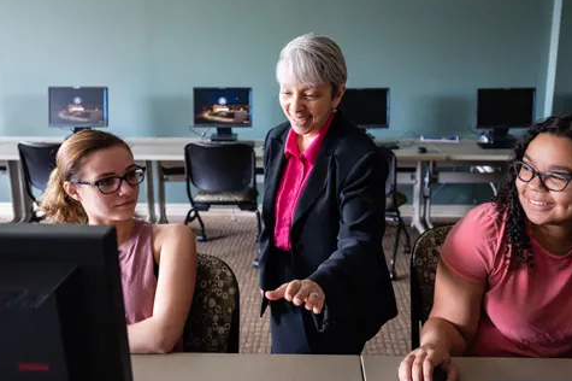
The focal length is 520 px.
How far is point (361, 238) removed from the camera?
1.32 metres

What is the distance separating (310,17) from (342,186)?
330 cm

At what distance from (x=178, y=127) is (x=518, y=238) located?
3772mm

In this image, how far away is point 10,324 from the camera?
57 cm

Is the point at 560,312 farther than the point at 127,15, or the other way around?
the point at 127,15

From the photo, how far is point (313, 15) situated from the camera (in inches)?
170

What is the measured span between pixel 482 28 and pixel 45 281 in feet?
14.4

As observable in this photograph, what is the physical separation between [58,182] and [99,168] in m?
0.16

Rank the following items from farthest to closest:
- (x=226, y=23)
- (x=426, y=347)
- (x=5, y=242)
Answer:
(x=226, y=23) > (x=426, y=347) > (x=5, y=242)

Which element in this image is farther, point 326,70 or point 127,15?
point 127,15

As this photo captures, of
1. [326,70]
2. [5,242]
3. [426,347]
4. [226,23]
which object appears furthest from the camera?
[226,23]

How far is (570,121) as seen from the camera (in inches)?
44.9

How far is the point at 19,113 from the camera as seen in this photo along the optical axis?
463 cm

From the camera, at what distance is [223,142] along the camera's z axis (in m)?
3.66

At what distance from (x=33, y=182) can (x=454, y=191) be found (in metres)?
3.48

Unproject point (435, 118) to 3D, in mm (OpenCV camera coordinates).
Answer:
(1314, -631, 4457)

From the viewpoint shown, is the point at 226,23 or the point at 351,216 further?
the point at 226,23

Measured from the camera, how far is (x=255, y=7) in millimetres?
4318

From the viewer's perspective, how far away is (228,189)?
3693 millimetres

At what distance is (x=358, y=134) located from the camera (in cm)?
141

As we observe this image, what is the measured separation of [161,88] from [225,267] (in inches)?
135

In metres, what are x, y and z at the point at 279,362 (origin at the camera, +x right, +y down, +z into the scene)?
(-0.01, 0.37, 1.13)

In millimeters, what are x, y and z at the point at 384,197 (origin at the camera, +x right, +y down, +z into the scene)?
(268, 17, 1385)
